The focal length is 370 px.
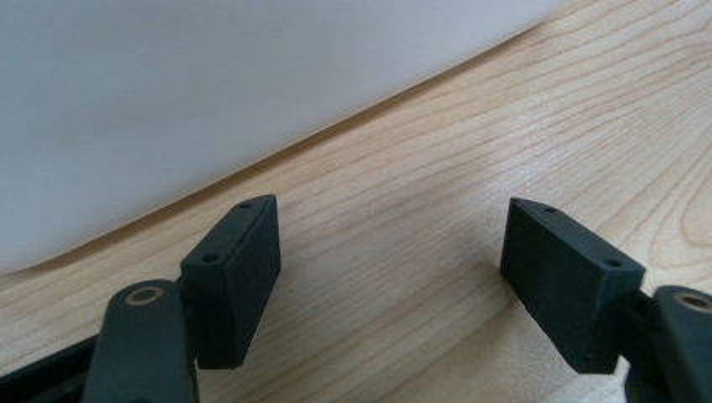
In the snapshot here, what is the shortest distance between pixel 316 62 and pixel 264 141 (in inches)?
1.14

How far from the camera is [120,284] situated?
105 mm

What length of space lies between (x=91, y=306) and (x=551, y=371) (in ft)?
0.414

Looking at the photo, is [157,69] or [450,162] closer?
[157,69]

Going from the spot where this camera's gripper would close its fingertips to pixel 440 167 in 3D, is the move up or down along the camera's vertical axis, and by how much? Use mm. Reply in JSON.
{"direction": "up", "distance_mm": 19}

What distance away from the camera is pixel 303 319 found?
101mm

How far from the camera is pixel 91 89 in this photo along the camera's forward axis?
0.260ft

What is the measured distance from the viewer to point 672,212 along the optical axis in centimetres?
11.6

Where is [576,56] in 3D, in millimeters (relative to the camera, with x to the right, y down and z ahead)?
(94, -62, 154)

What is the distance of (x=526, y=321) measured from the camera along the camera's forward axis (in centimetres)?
10.0

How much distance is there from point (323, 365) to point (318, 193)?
52mm

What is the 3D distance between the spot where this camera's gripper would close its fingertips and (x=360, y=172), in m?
0.022

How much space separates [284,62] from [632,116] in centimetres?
12.9

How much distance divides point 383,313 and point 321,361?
0.068 ft

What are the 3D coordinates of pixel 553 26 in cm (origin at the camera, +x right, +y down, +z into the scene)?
(8.9, -8.0, 16.4)

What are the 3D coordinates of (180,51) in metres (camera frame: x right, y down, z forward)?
(-0.040, -0.035, 0.083)

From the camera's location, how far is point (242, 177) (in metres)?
0.124

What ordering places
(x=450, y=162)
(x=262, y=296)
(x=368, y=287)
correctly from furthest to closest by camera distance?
(x=450, y=162) > (x=368, y=287) > (x=262, y=296)

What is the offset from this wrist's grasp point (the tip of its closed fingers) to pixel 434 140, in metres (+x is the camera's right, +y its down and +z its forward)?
(0.018, -0.030, 0.018)

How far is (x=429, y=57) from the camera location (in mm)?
125

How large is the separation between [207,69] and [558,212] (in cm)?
8.9

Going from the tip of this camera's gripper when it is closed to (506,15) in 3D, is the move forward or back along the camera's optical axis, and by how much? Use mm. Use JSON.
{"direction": "forward", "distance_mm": 22}

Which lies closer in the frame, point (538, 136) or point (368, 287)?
point (368, 287)

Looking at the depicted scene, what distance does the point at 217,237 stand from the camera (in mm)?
73

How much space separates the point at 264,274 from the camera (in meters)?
0.083

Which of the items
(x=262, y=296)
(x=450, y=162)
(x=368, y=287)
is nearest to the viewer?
(x=262, y=296)
